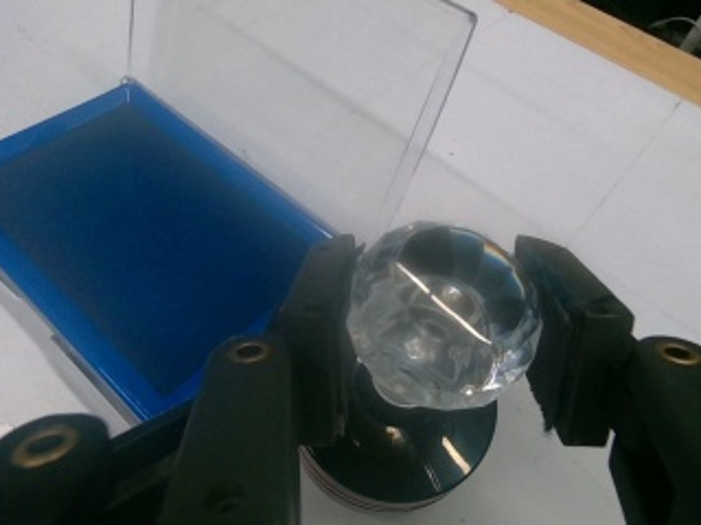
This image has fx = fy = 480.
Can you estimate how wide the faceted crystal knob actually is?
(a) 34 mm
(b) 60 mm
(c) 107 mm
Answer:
a
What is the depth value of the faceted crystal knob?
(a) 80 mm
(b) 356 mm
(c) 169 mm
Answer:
a
